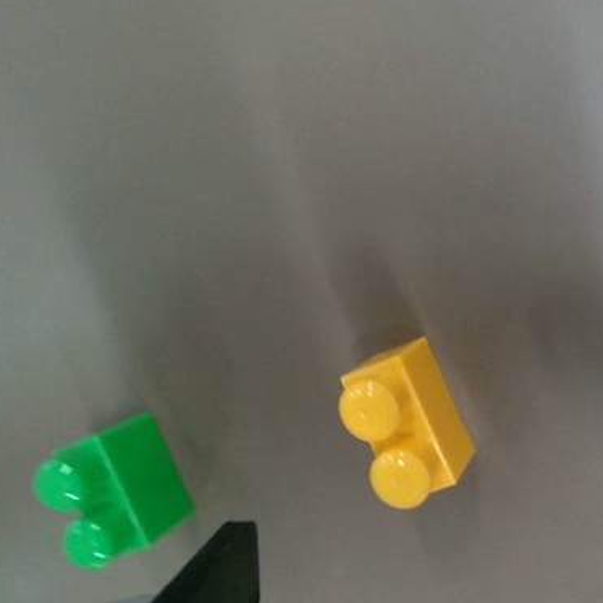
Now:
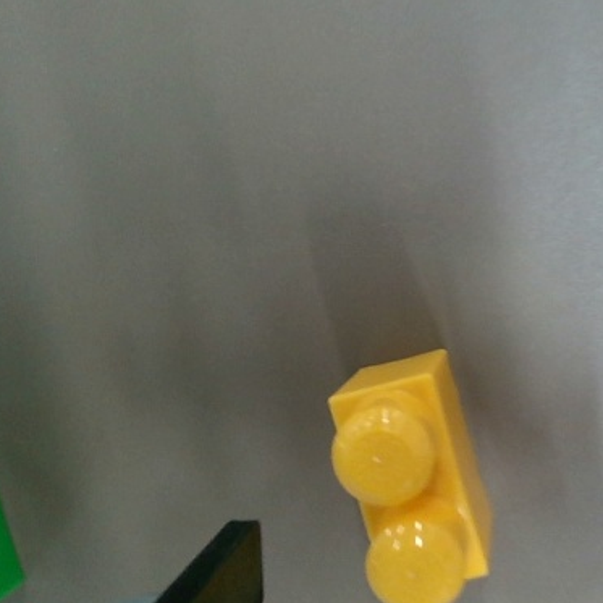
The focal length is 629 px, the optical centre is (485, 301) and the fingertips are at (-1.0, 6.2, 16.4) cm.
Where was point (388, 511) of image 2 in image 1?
[383, 446]
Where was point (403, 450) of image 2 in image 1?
[381, 408]
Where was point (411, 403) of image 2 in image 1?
[388, 377]
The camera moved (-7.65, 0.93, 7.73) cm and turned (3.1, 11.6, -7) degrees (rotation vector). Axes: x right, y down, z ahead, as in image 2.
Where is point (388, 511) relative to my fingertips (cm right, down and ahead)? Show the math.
Match in image 1: (383, 446)
Lens distortion: small
With the camera's turn undone = (383, 446) rotated by (-3.1, -11.6, 7) degrees = (223, 469)
Disparity in x = 223 - 388 = -165 px
Pixels from centre = 223 - 485 = -262 px
Depth = (focal length * move right - pixels from centre * move ahead) / disparity = (629 * (-7.65) - (-262) * 7.73) / (-165) = (-4811.85 - (-2025.26)) / (-165) = -2786.59 / (-165) = 16.9 cm
Right of the camera = (x - centre x) * depth / focal length = (388 - 485) * 16.9 / 629 = -2.6 cm
Down from the camera = (y - centre y) * depth / focal length = (511 - 301) * 16.9 / 629 = 5.6 cm
From the fingertips = (right, down, depth) - fingertips = (-2.6, 5.6, 16.9) - (-1.0, 6.2, 16.4) = (-1.6, -0.6, 0.5) cm
Between the fingers? yes
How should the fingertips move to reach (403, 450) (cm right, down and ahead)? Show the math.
Match in image 1: (381, 408)
Lens distortion: small
With the camera's turn undone = (381, 408) rotated by (-3.1, -11.6, 7) degrees = (226, 428)
Disparity in x = 226 - 403 = -177 px
Pixels from centre = 226 - 485 = -259 px
Depth = (focal length * move right - pixels from centre * move ahead) / disparity = (629 * (-7.65) - (-259) * 7.73) / (-177) = (-4811.85 - (-2002.07)) / (-177) = -2809.78 / (-177) = 15.9 cm
Right of the camera = (x - centre x) * depth / focal length = (403 - 485) * 15.9 / 629 = -2.1 cm
Down from the camera = (y - centre y) * depth / focal length = (450 - 301) * 15.9 / 629 = 3.8 cm
From the fingertips = (right, down, depth) - fingertips = (-2.1, 3.8, 15.9) - (-1.0, 6.2, 16.4) = (-1.1, -2.4, -0.5) cm
Between the fingers? no
